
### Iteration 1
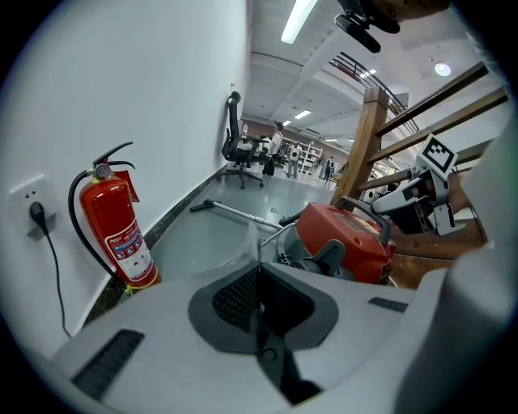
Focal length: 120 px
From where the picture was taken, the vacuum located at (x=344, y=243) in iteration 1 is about 14.4cm away.
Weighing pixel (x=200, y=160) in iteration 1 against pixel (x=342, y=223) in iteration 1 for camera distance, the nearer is pixel (x=342, y=223) in iteration 1.

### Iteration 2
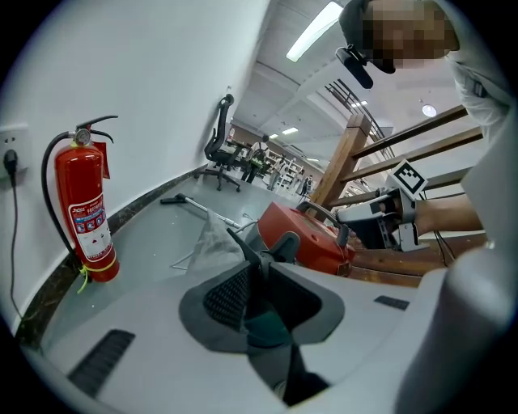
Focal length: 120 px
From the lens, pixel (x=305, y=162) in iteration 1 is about 483.0cm away.
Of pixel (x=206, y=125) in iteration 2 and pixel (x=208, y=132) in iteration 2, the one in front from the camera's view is pixel (x=206, y=125) in iteration 2.
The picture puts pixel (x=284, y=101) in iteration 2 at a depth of 294.3cm.
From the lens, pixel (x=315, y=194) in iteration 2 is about 100.4cm away.
